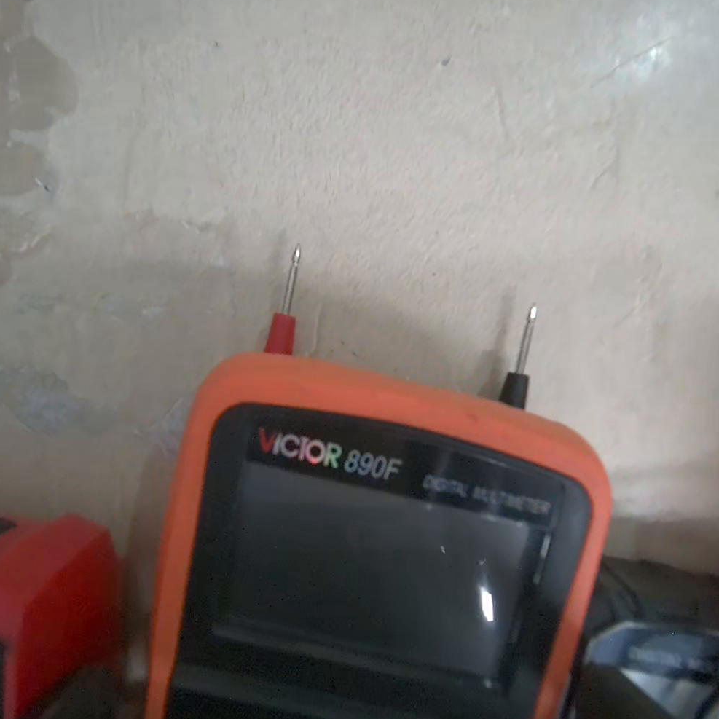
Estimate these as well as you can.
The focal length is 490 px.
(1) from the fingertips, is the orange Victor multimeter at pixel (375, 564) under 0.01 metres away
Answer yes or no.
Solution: no
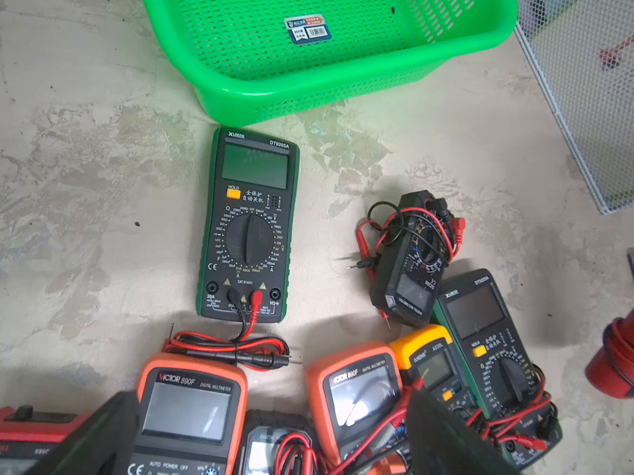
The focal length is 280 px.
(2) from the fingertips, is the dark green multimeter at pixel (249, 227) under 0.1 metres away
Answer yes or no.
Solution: no
